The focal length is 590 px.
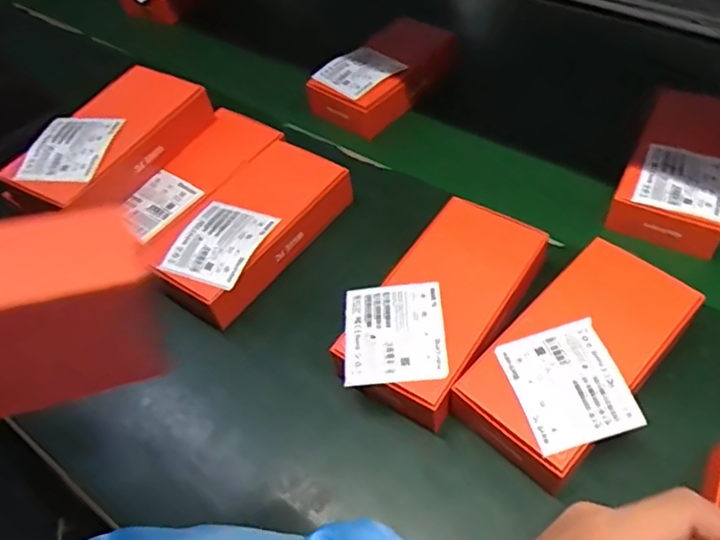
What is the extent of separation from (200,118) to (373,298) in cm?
35.5

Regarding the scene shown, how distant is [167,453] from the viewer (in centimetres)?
46.1

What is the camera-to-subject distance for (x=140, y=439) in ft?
1.49

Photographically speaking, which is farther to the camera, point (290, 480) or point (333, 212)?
point (333, 212)

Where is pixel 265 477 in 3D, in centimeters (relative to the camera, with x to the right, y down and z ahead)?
(-7.6, 16.7, 48.1)

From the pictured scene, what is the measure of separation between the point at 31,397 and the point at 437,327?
0.854ft

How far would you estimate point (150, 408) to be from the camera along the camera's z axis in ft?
1.48

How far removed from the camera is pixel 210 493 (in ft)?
1.55

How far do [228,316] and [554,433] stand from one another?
29.0 cm

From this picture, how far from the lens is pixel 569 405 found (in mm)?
377

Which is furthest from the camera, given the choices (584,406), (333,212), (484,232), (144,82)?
(144,82)

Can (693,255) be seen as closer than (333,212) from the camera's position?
Yes

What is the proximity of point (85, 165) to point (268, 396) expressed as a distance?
31.1cm

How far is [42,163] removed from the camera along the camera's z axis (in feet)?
2.05

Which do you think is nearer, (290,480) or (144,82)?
(290,480)

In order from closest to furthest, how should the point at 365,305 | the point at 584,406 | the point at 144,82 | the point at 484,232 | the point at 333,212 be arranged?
the point at 584,406 → the point at 365,305 → the point at 484,232 → the point at 333,212 → the point at 144,82

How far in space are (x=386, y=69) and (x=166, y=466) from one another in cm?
49.6

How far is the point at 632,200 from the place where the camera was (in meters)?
0.50

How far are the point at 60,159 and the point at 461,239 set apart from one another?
0.41 metres

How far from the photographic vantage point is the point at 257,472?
0.48 m

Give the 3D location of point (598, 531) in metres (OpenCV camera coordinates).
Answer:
(0.112, 0.123, 0.272)

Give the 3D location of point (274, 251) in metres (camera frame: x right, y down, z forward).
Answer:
(-0.076, -0.016, 0.530)

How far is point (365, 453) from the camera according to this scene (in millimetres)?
482
